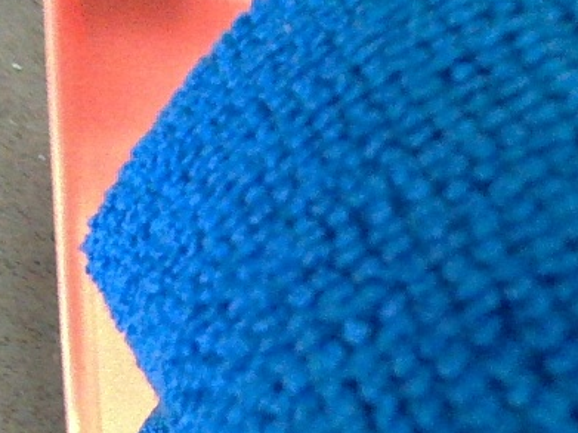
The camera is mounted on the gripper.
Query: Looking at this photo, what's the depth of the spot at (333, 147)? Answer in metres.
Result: 0.079 metres
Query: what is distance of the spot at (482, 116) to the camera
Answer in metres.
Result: 0.069 metres
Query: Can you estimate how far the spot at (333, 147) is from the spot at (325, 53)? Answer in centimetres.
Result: 1.3 centimetres
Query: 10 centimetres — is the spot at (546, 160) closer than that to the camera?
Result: yep
